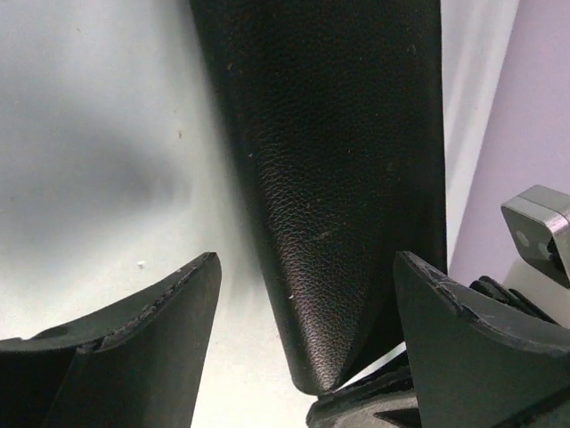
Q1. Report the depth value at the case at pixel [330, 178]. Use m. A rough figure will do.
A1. 0.16 meters

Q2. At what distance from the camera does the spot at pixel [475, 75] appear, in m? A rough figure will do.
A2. 0.54 meters

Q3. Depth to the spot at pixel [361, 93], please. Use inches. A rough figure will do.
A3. 6 inches

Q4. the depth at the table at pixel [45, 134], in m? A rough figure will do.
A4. 0.12 meters

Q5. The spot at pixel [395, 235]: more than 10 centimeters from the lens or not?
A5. yes

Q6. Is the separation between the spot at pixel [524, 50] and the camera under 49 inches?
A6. yes

